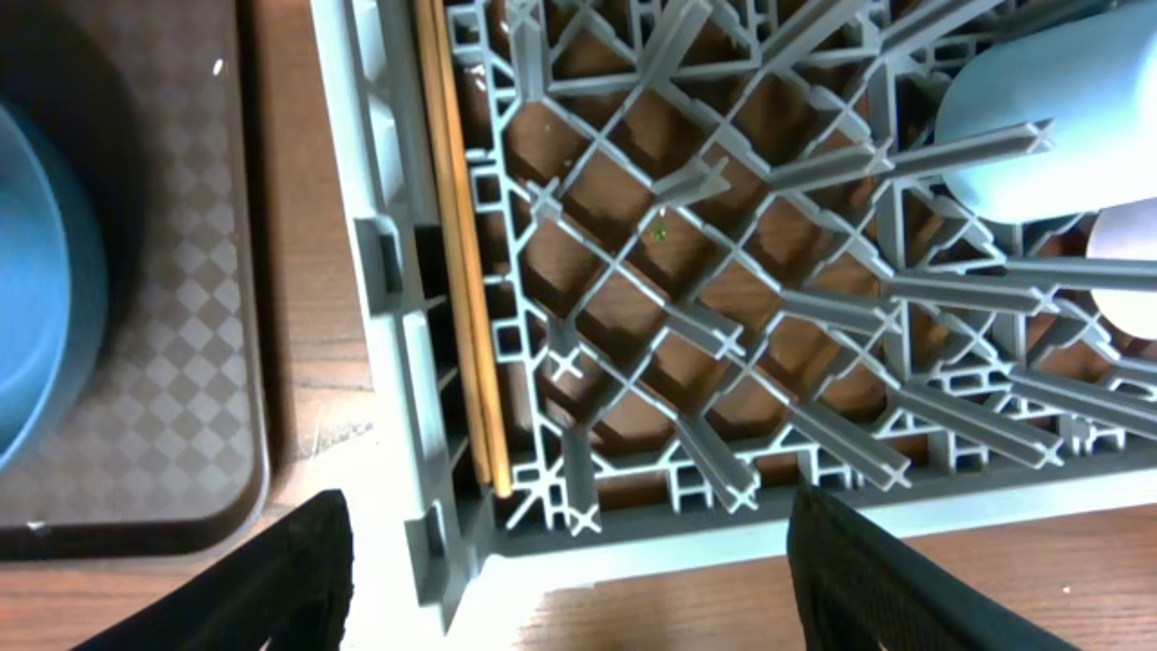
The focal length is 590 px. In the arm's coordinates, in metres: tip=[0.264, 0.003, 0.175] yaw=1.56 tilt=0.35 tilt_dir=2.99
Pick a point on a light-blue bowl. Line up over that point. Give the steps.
Light-blue bowl: pixel (38, 272)
Where the gripper would land: (554, 365)
Error right in the image: about -0.232 m
Error up in the image: about 0.042 m
Image right, in the arm's axes = (cos(yaw), sin(yaw)) = (cos(1.56), sin(1.56)) = (0.011, 1.000)
Image up, in the arm's axes = (-sin(yaw), cos(yaw)) = (-1.000, 0.011)
Move = error right * image right + error up * image up = -0.232 * (0.011, 1.000) + 0.042 * (-1.000, 0.011) = (-0.045, -0.232) m
Target = tip + move = (0.264, 0.003) + (-0.045, -0.232) = (0.219, -0.229) m
Length of the move = sqrt((-0.045)^2 + (-0.232)^2) = 0.236 m
Lined up before moving (within 0.02 m)? 0.236 >= 0.02, so no
